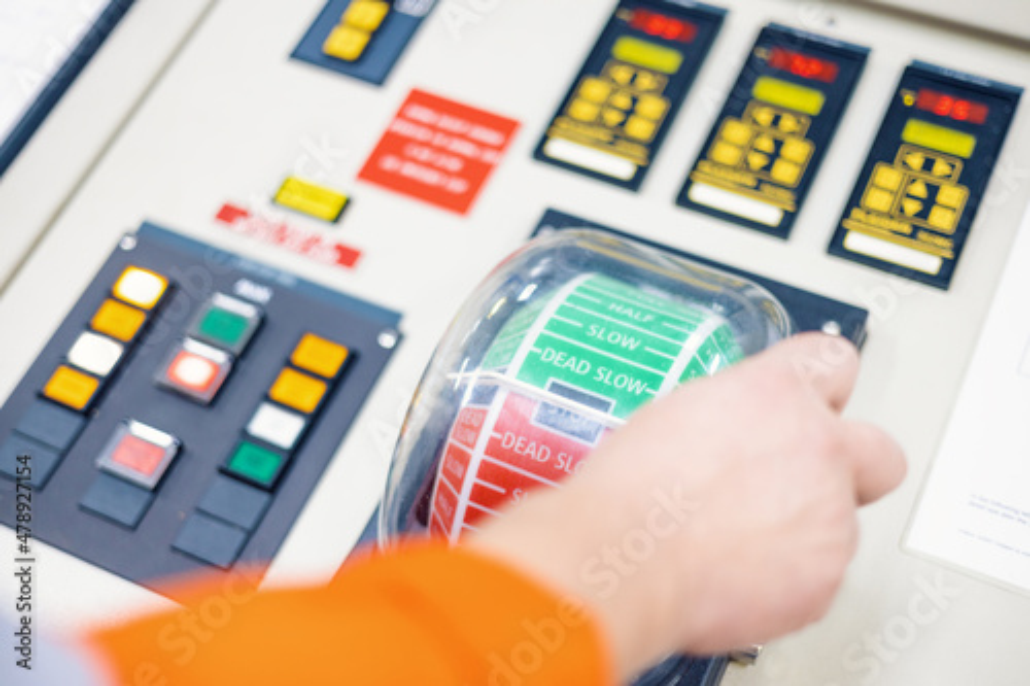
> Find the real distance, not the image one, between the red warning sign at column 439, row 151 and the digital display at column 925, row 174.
It's about 229 mm.
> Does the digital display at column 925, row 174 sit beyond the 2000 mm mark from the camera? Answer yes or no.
no
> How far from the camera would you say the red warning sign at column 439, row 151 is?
About 875 mm from the camera.
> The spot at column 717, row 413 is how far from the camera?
640 mm or so.
